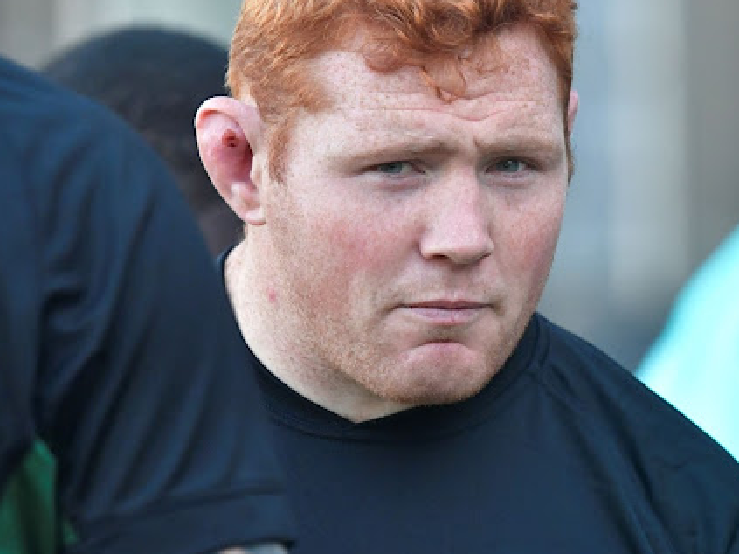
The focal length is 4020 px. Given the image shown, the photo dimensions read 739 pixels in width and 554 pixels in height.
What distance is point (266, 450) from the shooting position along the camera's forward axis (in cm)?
368

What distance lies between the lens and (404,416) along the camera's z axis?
494 centimetres

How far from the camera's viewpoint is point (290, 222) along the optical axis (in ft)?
15.9

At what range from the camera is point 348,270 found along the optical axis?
4.76 metres

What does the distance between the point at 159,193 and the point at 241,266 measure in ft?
5.32

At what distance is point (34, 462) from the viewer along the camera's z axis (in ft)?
11.7

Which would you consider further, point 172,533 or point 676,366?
point 676,366

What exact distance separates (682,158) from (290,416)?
46.5ft

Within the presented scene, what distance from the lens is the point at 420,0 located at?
4.64 metres

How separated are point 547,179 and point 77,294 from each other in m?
1.42

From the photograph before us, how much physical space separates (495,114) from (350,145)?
0.17 m

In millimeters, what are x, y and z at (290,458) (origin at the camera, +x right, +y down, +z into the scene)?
(-96, 221, 4890)

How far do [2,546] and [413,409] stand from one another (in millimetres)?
1410

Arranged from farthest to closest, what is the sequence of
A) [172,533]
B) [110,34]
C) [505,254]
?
1. [110,34]
2. [505,254]
3. [172,533]

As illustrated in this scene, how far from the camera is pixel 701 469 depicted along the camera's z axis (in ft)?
16.3

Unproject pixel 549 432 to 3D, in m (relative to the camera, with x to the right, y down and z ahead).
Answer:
(0.22, 0.19, 5.01)

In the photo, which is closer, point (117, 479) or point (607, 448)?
point (117, 479)

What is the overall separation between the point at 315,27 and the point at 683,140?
562 inches

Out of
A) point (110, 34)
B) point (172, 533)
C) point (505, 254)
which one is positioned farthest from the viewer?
point (110, 34)

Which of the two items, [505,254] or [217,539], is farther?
[505,254]

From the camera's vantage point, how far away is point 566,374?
16.9 ft

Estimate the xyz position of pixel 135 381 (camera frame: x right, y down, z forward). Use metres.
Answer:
(-0.20, 0.09, 3.52)

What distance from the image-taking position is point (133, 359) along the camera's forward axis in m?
3.51
